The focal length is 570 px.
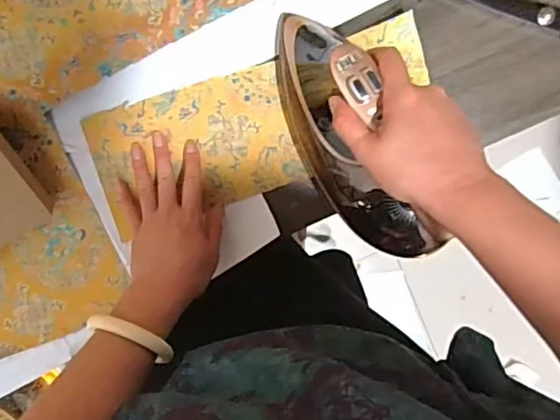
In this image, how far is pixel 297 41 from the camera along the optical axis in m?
0.55

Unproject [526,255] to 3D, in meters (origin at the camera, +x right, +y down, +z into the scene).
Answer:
(0.153, 0.030, 0.393)

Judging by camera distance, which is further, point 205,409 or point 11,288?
point 11,288

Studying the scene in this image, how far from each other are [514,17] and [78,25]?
418 millimetres

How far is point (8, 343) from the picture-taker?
0.58 m

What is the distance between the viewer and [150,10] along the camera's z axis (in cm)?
51.5

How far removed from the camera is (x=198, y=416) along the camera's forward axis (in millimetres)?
282

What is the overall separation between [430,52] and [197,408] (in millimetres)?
441

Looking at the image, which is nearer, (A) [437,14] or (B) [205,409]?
(B) [205,409]

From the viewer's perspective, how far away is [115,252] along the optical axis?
0.59m

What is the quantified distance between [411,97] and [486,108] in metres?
0.20

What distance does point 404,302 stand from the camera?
137.3cm

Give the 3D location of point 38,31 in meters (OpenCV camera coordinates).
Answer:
(-0.220, -0.161, 0.490)

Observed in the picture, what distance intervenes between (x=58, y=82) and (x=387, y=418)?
0.43m

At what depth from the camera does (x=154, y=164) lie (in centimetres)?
58.1

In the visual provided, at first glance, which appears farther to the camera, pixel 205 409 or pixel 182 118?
pixel 182 118

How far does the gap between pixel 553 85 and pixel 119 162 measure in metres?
0.44

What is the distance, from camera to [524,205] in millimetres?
419

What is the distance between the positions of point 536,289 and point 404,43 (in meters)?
0.30

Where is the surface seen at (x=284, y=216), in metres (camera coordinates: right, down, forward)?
(0.000, 0.008, 0.641)

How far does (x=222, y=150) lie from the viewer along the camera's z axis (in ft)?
1.94
